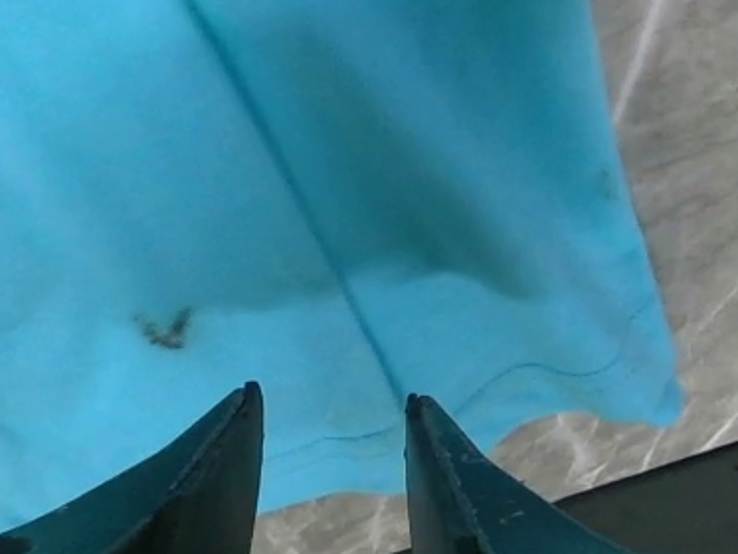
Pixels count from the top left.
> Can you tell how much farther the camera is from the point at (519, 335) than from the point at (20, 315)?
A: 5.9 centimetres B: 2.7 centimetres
B
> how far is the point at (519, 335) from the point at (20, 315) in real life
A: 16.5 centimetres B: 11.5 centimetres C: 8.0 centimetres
B
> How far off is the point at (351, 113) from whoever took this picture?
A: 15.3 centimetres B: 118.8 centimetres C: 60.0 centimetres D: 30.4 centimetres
A
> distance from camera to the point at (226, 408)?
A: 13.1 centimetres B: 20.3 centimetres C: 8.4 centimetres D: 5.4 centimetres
A
